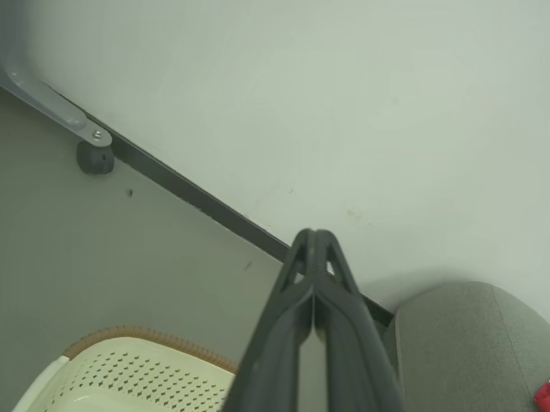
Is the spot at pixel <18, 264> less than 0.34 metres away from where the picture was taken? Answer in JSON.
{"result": false}
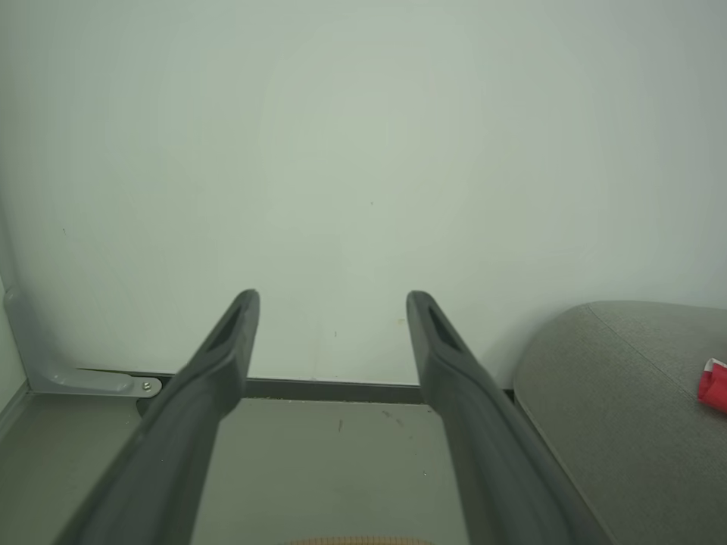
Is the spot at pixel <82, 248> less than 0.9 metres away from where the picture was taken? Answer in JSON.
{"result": true}
